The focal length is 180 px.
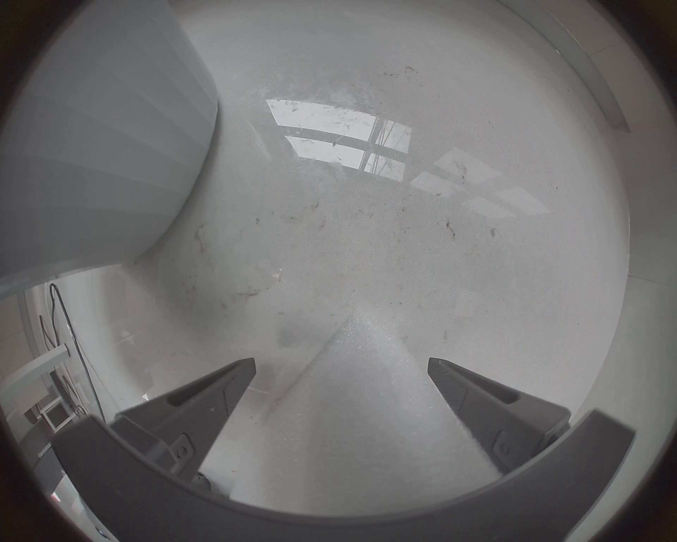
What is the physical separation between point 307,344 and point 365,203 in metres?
0.10

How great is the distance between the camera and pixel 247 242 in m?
0.11

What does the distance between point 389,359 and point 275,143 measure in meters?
0.17

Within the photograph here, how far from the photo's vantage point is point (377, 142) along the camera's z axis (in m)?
0.10

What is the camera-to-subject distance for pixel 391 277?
113 mm

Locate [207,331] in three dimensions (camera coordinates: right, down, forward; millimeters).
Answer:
(-95, 44, 112)

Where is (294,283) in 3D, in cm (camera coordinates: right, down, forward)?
(-2.6, 0.8, 11.1)

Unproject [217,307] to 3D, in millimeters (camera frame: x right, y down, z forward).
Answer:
(-84, 25, 111)

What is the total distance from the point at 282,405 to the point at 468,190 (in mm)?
213

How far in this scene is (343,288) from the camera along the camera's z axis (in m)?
0.11

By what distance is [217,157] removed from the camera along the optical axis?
0.326 feet

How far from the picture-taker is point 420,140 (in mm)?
102

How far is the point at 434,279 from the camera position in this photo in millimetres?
114

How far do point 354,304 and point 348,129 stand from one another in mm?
113

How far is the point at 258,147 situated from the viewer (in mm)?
100

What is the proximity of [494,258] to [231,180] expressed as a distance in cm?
19.7

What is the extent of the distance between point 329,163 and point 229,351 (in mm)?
145

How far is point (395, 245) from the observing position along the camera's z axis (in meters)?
0.11
